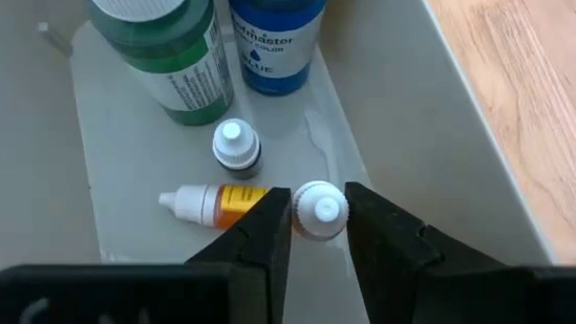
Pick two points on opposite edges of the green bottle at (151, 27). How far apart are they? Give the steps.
True size ≈ 3.0 cm
Endpoints: (112, 45), (212, 1)
Apparent size = √((212 − 112)² + (45 − 1)²) = 109 px
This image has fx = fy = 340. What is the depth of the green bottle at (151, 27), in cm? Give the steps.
Depth = focal length × true size ÷ apparent size = 340 × 3.0 ÷ 109 = 9.4 cm
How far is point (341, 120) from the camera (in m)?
0.17
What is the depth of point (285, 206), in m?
0.09
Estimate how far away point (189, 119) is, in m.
0.15
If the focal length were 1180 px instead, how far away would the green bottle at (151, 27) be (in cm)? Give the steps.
Depth = focal length × true size ÷ apparent size = 1180 × 3.0 ÷ 109 = 32.5 cm
